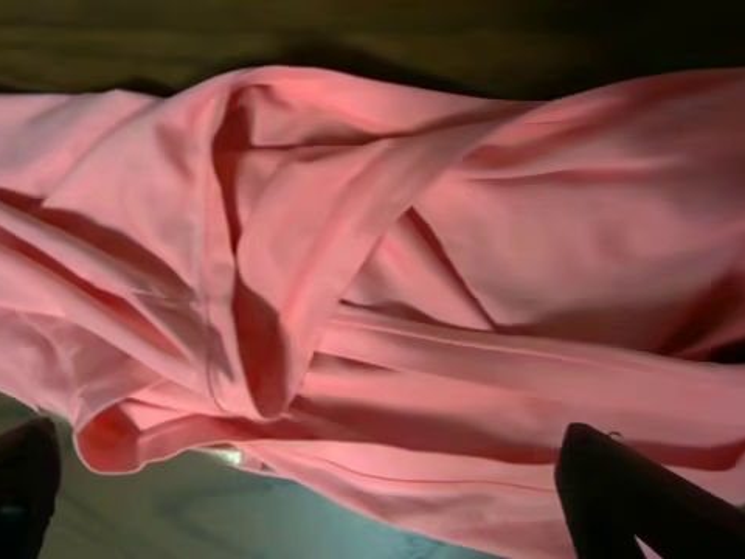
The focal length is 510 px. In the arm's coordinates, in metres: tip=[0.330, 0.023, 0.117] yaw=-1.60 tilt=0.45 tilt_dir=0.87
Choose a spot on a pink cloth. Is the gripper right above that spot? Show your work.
Pink cloth: pixel (339, 272)
Going straight down, the gripper lands at: (411, 324)
Offset right in the picture ≈ -0.031 m
Offset up in the picture ≈ 0.019 m
Picture right, in the arm's axes = (cos(yaw), sin(yaw)) = (cos(-1.60), sin(-1.60)) = (-0.029, -1.000)
Picture up, in the arm's axes = (-sin(yaw), cos(yaw)) = (1.000, -0.029)
Move = offset right × picture right + offset up × picture up = -0.031 × (-0.029, -1.000) + 0.019 × (1.000, -0.029) = (0.020, 0.030) m
New position = tip + move = (0.330, 0.023) + (0.020, 0.030) = (0.350, 0.053) m
Distance to move = √(0.020² + 0.030²) = 0.036 m
Lined up (within 0.02 m)? 0.036 ≥ 0.02, so no
